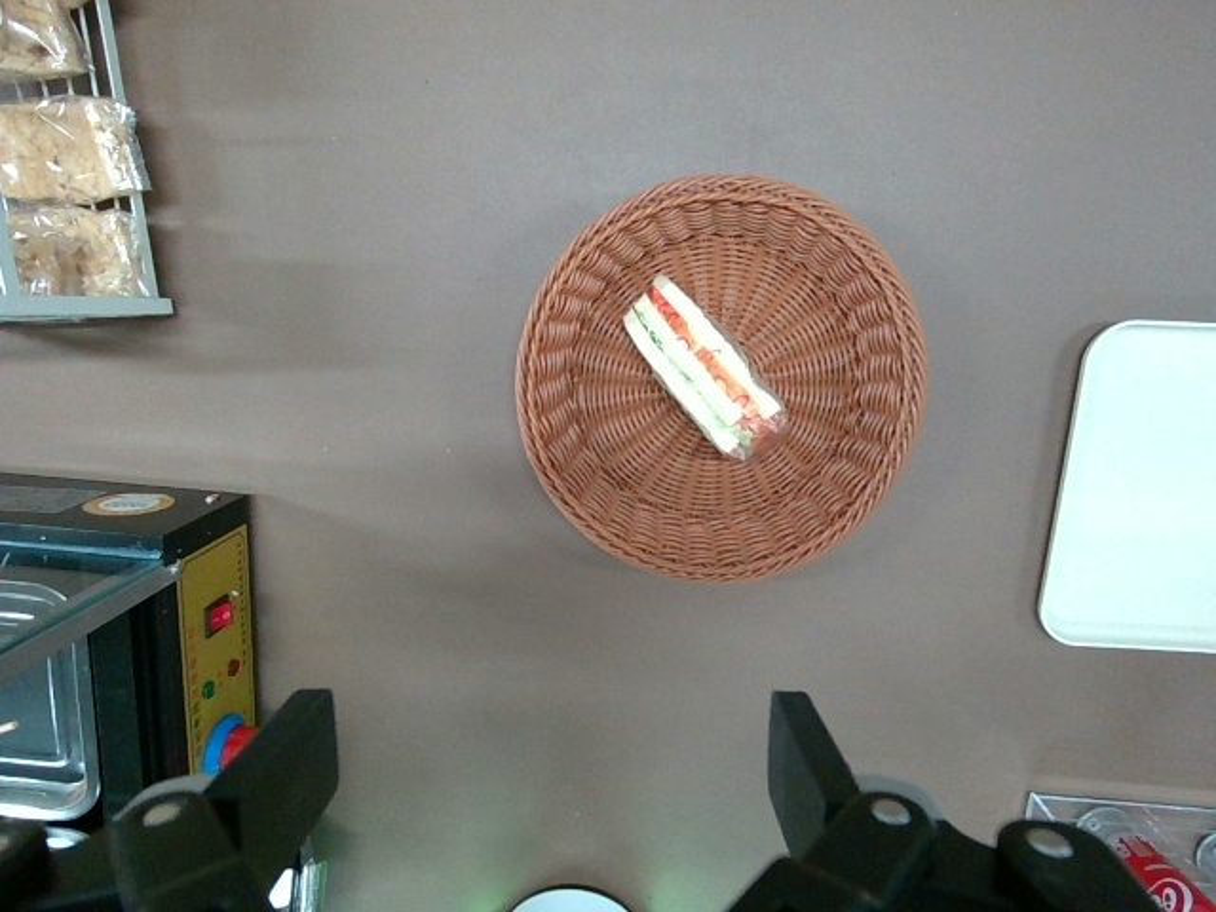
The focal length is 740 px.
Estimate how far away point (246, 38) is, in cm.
55.0
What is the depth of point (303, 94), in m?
0.556
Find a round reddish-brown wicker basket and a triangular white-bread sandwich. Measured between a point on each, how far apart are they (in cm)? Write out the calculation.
Round reddish-brown wicker basket: pixel (836, 285), depth ≈ 54.4 cm
Triangular white-bread sandwich: pixel (702, 365), depth ≈ 48.8 cm
Offset in the image plane ≈ 12.6 cm
Depth offset = 54.4 − 48.8 = 5.6 cm
Total distance = √(offset in the image plane² + depth offset²) = √(12.6² + 5.6²) = 13.8 cm
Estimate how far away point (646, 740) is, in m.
0.658
